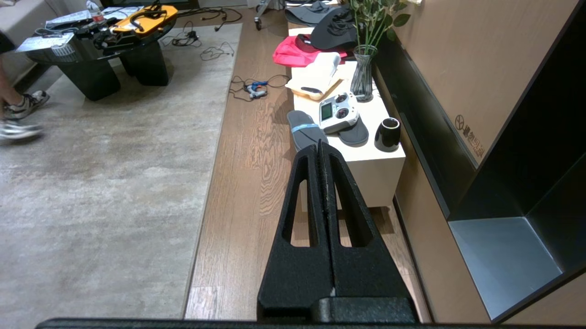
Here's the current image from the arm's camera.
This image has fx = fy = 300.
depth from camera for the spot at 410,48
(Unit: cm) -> 108.0 cm.
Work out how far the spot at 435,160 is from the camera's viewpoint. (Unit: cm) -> 97.2 cm.
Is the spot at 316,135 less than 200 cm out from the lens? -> Yep.
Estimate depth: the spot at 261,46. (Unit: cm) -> 254.2 cm.
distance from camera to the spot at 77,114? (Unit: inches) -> 79.8 in.
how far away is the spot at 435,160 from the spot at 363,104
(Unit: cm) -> 41.1 cm.
